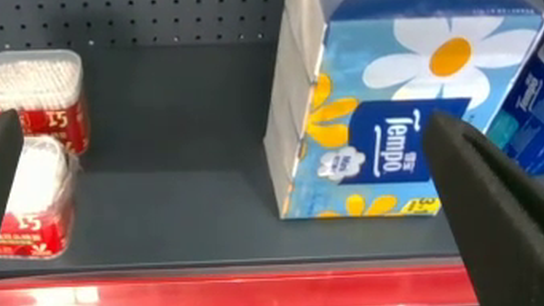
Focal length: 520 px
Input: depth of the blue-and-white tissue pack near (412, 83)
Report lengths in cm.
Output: Close to 36 cm.
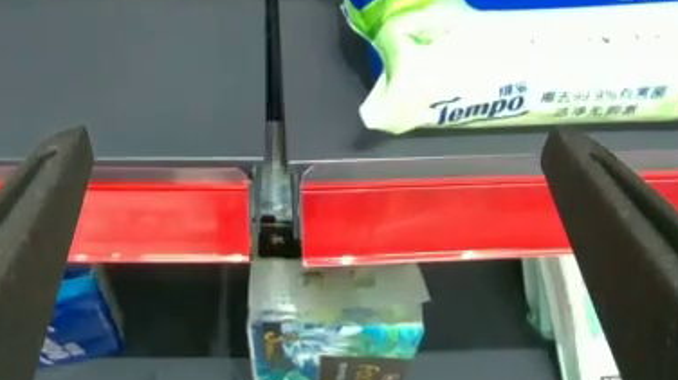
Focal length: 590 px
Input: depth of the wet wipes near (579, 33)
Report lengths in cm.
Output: Close to 25 cm.
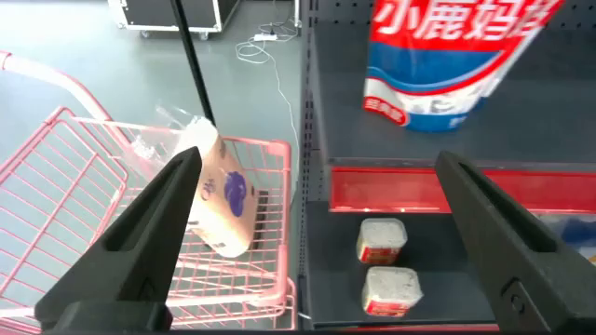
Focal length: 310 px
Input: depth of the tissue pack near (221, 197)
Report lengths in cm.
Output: Close to 51 cm.
